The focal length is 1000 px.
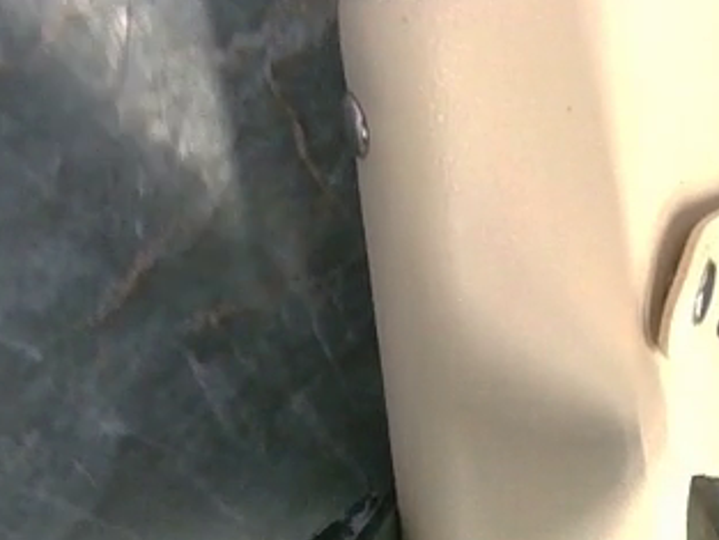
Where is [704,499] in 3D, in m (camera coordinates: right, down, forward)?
(0.045, 0.030, 0.123)

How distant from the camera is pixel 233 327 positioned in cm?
13.2

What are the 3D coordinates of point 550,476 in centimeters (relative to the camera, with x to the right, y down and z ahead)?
(2.5, 2.7, 12.7)

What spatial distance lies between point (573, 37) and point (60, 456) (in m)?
0.078

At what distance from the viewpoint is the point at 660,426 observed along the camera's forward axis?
0.141m

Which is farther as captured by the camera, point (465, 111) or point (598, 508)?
point (598, 508)

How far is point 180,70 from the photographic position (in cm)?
11.9

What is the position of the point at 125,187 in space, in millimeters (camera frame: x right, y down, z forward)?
(-25, -9, 120)

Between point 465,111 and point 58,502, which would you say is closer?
point 465,111

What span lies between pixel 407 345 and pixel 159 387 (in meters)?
0.033

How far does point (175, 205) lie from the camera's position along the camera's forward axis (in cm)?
12.3

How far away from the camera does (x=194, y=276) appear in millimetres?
127

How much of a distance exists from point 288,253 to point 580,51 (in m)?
0.045

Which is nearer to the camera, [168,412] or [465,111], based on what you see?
[465,111]

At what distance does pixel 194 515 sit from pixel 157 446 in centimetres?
1.2

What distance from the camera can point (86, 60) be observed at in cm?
11.5

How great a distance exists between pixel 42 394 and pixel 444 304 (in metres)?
0.048

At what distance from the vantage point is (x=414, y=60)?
10.4 centimetres

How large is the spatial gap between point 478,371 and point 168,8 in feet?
0.171

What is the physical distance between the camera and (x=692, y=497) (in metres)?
0.128

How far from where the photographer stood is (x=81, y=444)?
0.416 ft
